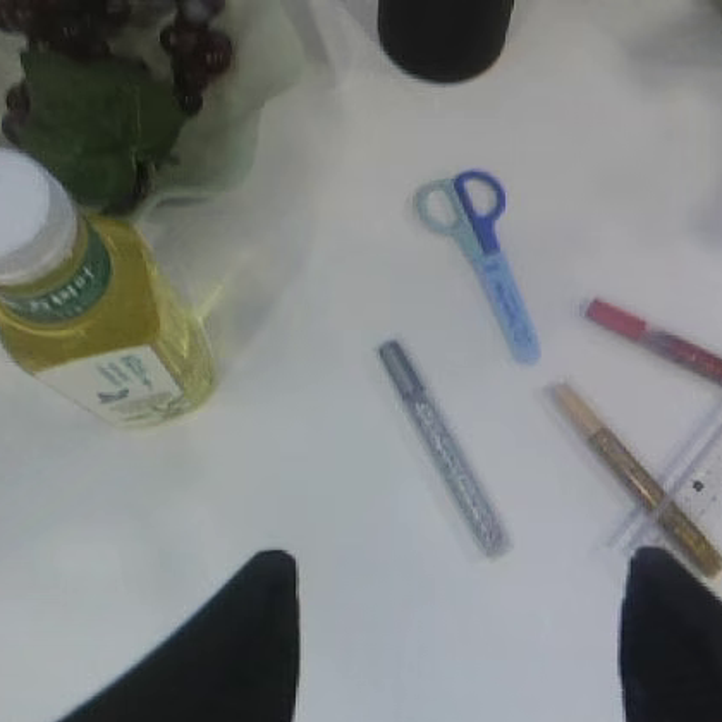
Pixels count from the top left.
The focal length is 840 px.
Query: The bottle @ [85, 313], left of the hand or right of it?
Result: left
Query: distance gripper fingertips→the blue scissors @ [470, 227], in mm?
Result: about 390 millimetres
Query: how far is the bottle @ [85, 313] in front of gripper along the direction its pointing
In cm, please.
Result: about 19.6 centimetres
